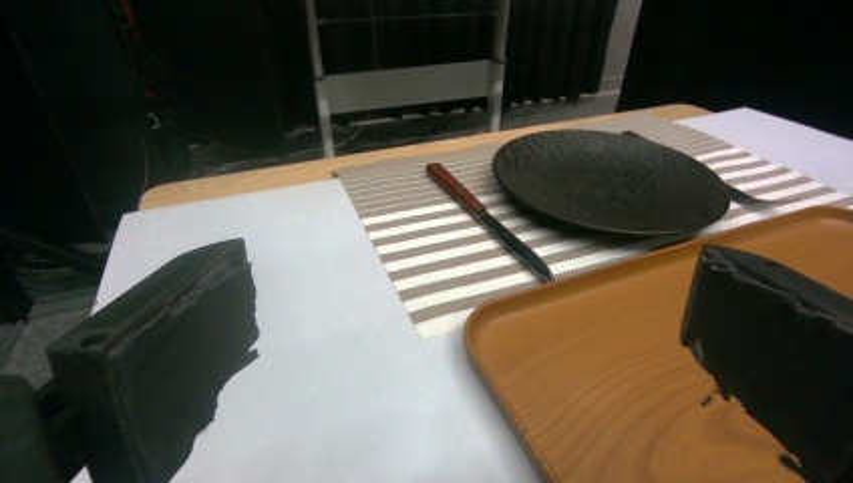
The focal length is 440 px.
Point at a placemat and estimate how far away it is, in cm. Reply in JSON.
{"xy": [451, 266], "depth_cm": 32.9}
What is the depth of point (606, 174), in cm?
43.6
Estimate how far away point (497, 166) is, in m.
0.418
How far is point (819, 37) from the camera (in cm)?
93.2
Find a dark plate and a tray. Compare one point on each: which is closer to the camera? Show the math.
Dark plate: at (608, 182), depth ≈ 42.4 cm
Tray: at (620, 417), depth ≈ 22.2 cm
Compare the depths: 22.2 < 42.4
Closer to the camera: tray
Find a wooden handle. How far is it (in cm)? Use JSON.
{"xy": [439, 176], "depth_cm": 43.0}
